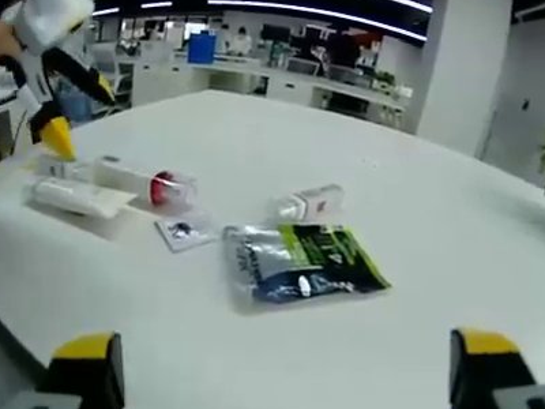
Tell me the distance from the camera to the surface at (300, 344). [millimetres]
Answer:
Roughly 203 millimetres.
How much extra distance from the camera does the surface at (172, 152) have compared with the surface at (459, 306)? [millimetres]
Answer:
Roughly 247 millimetres.
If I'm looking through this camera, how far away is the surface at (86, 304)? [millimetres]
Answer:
Roughly 194 millimetres.
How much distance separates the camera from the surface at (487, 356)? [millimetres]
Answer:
Roughly 66 millimetres.
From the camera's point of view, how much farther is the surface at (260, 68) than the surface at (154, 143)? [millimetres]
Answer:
Roughly 2274 millimetres.
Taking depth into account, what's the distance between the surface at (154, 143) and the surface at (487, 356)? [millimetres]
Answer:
Roughly 580 millimetres.
